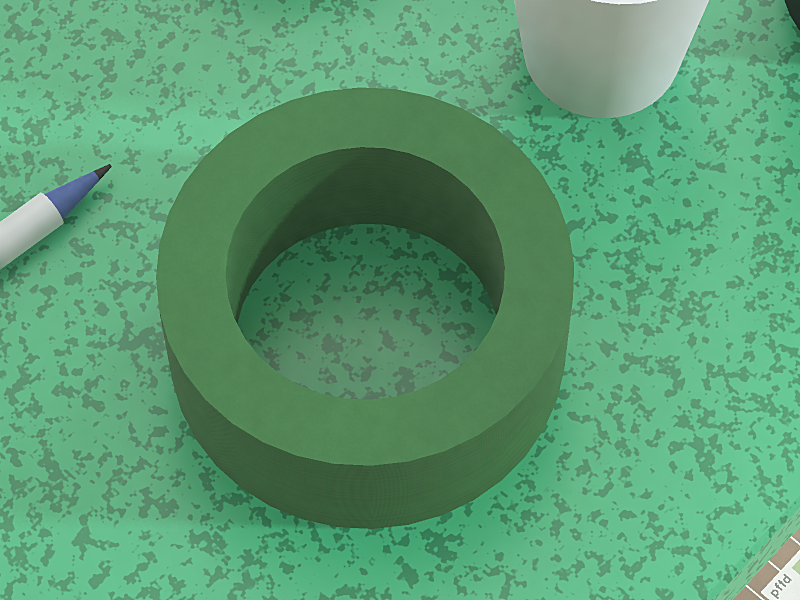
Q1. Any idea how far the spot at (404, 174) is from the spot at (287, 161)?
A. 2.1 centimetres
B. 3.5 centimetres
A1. B

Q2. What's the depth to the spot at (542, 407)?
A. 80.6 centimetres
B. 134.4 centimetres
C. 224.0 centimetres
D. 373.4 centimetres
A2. A

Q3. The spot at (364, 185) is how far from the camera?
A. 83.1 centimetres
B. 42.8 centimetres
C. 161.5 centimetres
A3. A

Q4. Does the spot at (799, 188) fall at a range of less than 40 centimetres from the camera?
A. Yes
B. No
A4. B

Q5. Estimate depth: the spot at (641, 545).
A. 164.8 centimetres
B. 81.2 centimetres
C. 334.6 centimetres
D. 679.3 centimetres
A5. B

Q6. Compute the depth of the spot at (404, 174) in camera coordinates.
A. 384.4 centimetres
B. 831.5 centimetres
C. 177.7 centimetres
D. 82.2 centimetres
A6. D

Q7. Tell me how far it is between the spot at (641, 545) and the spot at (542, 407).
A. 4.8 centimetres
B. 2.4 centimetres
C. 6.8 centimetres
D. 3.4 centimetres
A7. A

